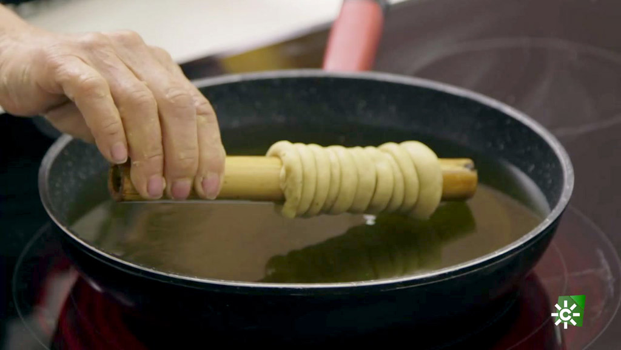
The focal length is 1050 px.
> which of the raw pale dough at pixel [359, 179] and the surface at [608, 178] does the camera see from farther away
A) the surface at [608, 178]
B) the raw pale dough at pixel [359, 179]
A) the surface at [608, 178]
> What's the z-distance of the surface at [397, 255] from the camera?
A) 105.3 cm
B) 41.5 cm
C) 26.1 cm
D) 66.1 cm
D) 66.1 cm
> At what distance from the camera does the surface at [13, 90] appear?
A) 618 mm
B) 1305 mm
A) 618 mm
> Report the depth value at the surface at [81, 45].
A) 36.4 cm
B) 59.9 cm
B) 59.9 cm
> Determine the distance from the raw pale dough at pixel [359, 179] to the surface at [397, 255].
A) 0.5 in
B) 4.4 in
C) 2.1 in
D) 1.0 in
C) 2.1 in
